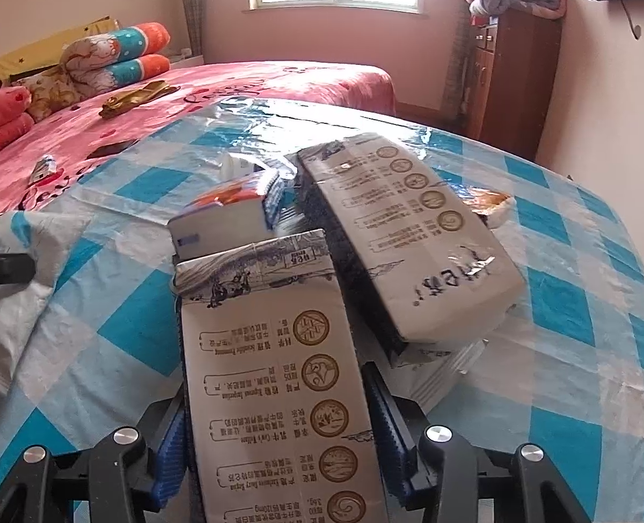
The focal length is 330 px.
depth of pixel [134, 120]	825 mm
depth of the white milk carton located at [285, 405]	88 mm
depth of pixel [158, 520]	84 mm
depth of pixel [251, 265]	107 mm
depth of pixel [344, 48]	2265 mm
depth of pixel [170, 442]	71 mm
